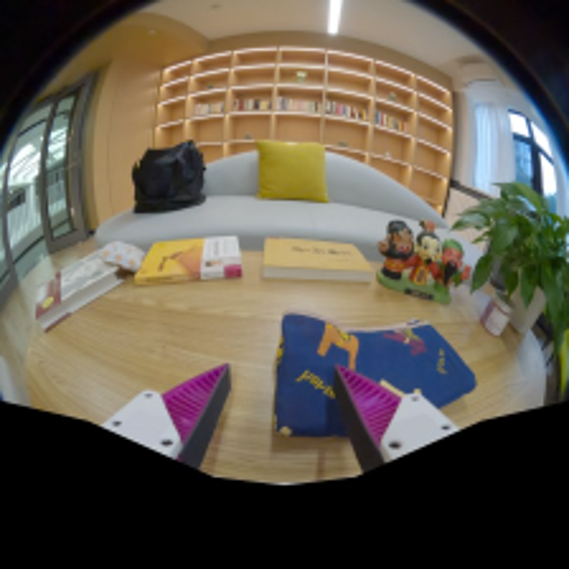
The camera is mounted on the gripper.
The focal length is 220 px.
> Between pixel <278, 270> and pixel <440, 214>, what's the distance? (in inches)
about 122 in
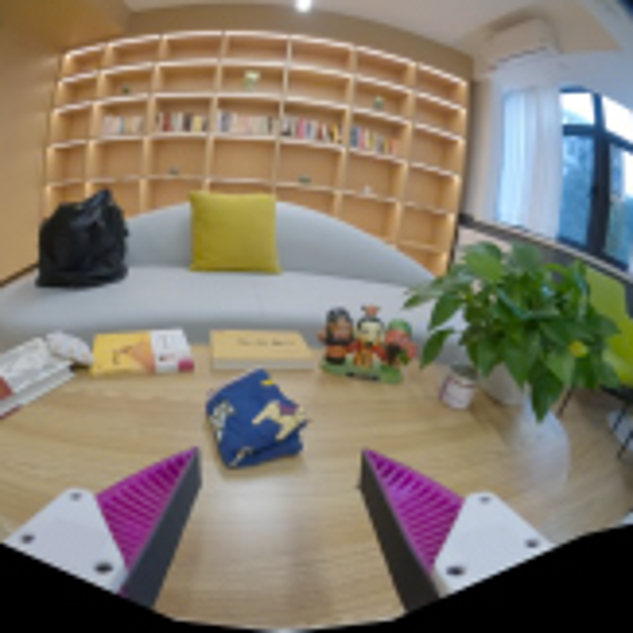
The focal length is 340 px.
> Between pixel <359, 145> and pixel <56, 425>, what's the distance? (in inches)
about 122 in
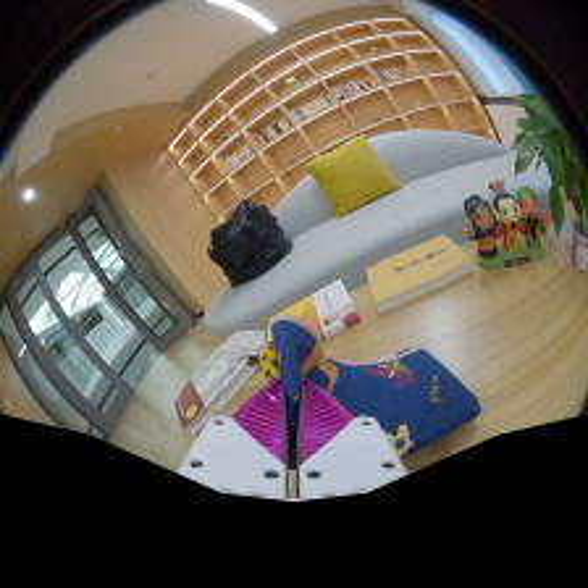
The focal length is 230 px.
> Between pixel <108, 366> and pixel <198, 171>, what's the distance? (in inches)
about 109 in
